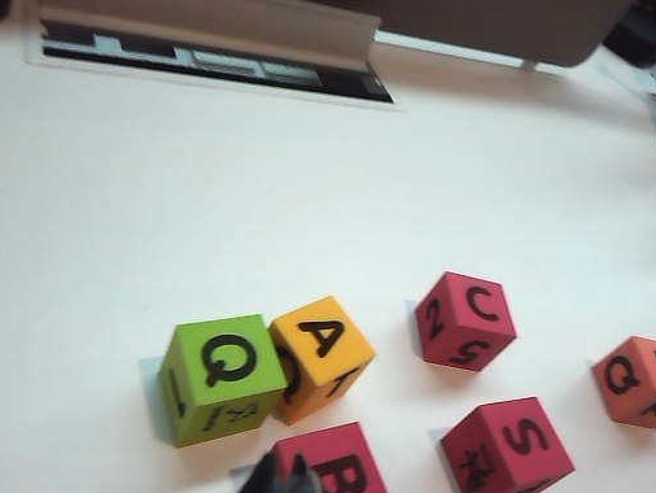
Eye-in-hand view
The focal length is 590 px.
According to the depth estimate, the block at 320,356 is 0.349 meters from the camera.
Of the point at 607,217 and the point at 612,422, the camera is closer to the point at 612,422.
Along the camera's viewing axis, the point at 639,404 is 0.455 meters out.
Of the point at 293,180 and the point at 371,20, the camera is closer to the point at 293,180.
